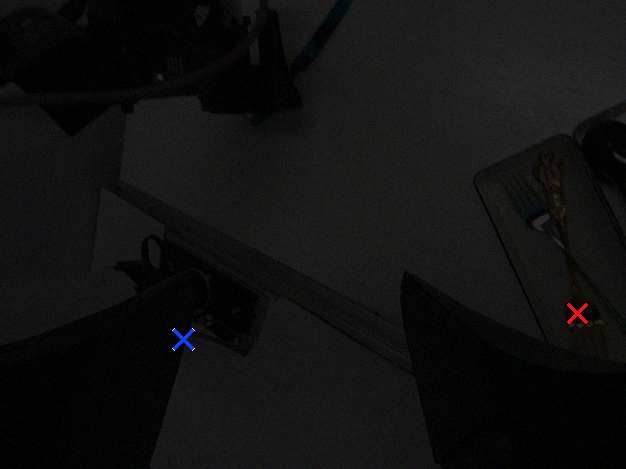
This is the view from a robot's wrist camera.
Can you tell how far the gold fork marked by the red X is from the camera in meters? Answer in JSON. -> {"result_m": 0.352}
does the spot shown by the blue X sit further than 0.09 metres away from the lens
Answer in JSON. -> {"result": true}
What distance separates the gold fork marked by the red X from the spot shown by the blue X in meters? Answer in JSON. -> {"result_m": 0.364}
